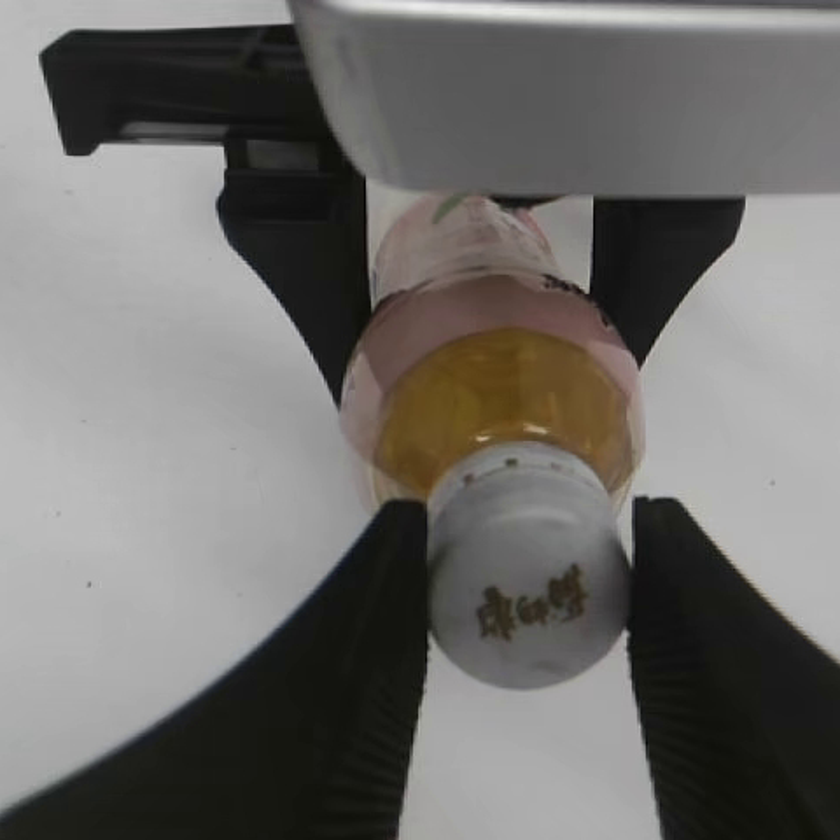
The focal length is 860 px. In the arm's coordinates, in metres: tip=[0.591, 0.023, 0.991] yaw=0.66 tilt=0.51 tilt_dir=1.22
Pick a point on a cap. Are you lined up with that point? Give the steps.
Cap: at (529, 587)
Where the gripper would land: (533, 568)
Offset right in the picture ≈ -0.005 m
Offset up in the picture ≈ 0.001 m
Picture right, in the arm's axes = (cos(yaw), sin(yaw)) = (cos(0.66), sin(0.66)) = (0.790, 0.613)
Picture up, in the arm's axes = (-sin(yaw), cos(yaw)) = (-0.613, 0.790)
Move = offset right * picture right + offset up * picture up = -0.005 * (0.790, 0.613) + 0.001 * (-0.613, 0.790) = (-0.005, -0.002) m
New position = tip + move = (0.591, 0.023) + (-0.005, -0.002) = (0.586, 0.021) m
Length of the move = sqrt((-0.005)^2 + (-0.002)^2) = 0.005 m
Lined up (within 0.02 m)? 0.005 < 0.02, so yes
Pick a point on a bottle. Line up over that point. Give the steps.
Bottle: at (494, 394)
Where the gripper would land: (533, 568)
Offset right in the picture ≈ 0.001 m
Offset up in the picture ≈ 0.022 m
Picture right, in the arm's axes = (cos(yaw), sin(yaw)) = (cos(0.66), sin(0.66)) = (0.790, 0.613)
Picture up, in the arm's axes = (-sin(yaw), cos(yaw)) = (-0.613, 0.790)
Move = offset right * picture right + offset up * picture up = 0.001 * (0.790, 0.613) + 0.022 * (-0.613, 0.790) = (-0.013, 0.018) m
New position = tip + move = (0.591, 0.023) + (-0.013, 0.018) = (0.578, 0.041) m
Length of the move = sqrt((-0.013)^2 + 0.018^2) = 0.022 m
Lined up already (within 0.02 m)? 0.022 >= 0.02, so no
